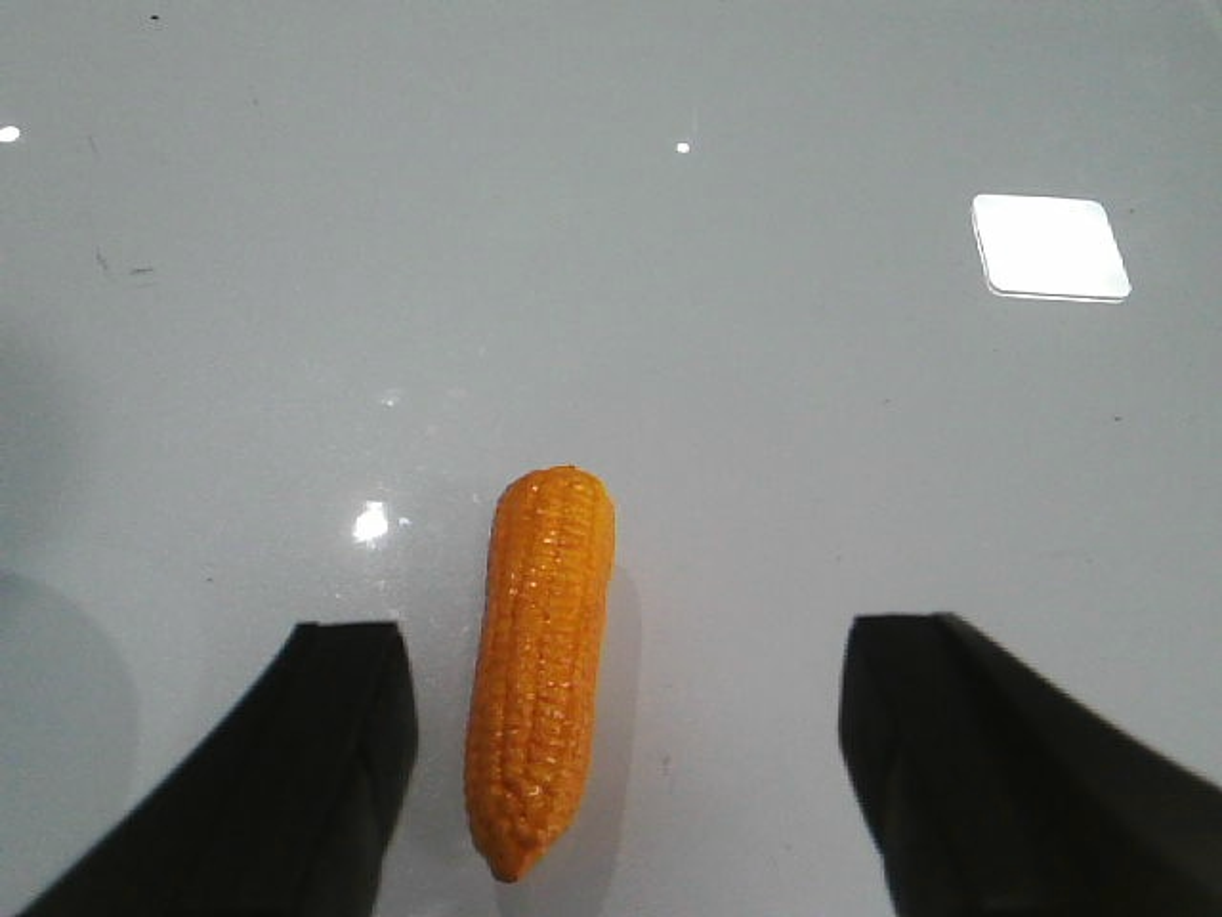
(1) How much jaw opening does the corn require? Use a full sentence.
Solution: The real-world width of the corn is close to 1.5 in.
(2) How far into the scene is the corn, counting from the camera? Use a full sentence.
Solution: From where the picture was taken, the corn is about 12.6 in away.
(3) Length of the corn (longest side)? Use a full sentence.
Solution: The object referred to as the corn is roughly 5.3 in long.
